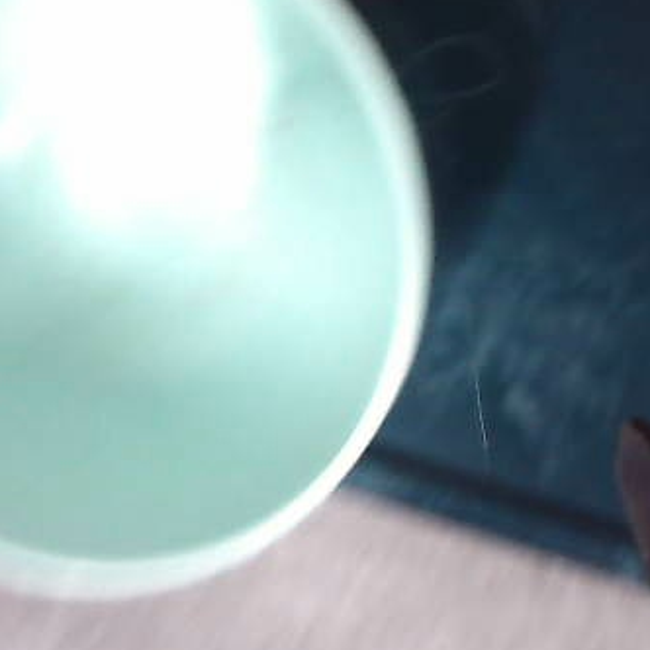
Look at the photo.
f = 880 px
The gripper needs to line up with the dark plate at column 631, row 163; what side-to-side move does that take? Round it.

Right 7 cm

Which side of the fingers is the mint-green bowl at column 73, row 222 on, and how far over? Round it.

Left 5 cm

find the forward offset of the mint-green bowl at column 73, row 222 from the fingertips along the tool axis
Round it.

9 cm

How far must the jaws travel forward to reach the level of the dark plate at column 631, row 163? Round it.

7 cm

